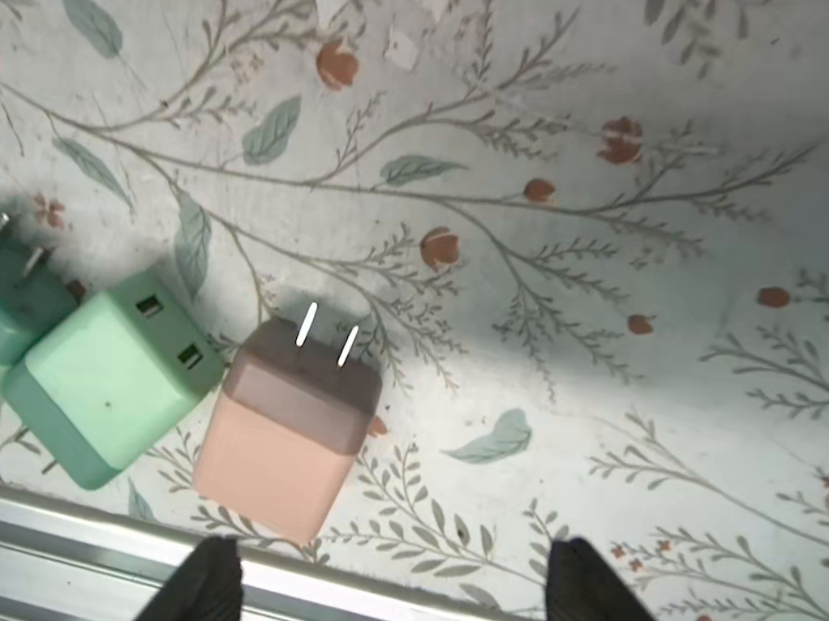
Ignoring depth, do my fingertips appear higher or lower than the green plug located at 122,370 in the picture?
Lower.
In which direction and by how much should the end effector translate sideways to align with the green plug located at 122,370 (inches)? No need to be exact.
Left: 3 in.
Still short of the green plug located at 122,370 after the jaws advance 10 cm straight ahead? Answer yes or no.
No.
